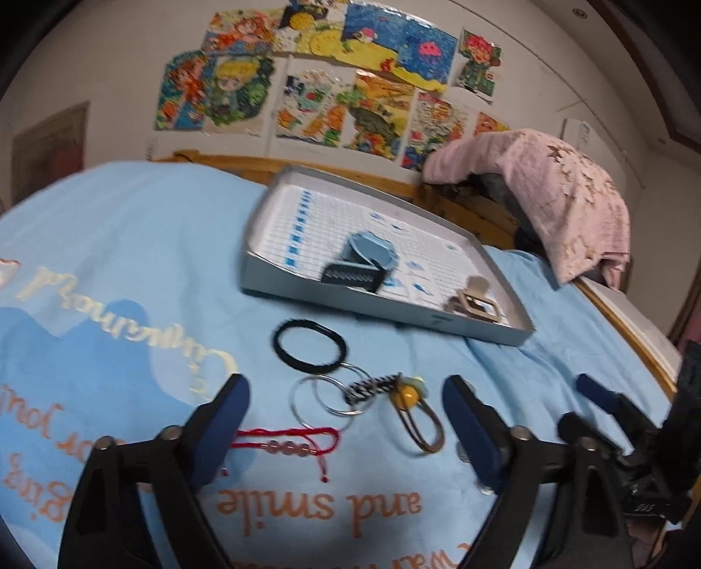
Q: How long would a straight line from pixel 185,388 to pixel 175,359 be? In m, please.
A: ~0.022 m
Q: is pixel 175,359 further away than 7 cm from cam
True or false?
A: true
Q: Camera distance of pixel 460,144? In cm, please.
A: Its depth is about 81.3 cm.
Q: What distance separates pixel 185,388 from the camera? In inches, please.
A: It's 5.3 in away.
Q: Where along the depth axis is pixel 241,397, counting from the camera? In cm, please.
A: 9.8 cm.
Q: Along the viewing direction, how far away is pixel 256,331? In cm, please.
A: About 19.5 cm.
